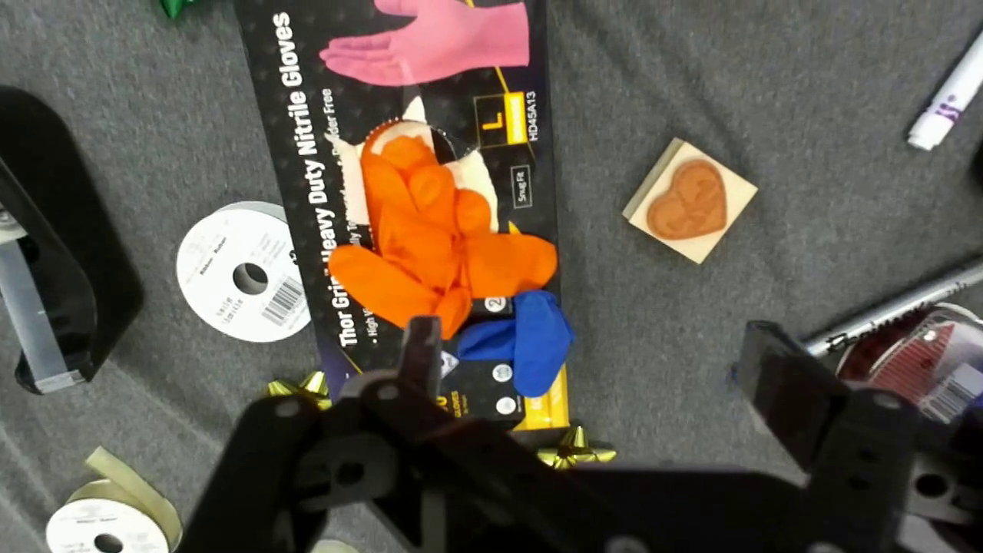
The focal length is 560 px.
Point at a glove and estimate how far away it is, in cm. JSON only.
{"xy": [458, 37], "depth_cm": 23.6}
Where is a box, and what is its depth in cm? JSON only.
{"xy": [363, 64], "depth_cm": 24.1}
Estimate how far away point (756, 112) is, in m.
0.304
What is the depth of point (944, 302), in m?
0.350
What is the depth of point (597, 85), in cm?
29.8
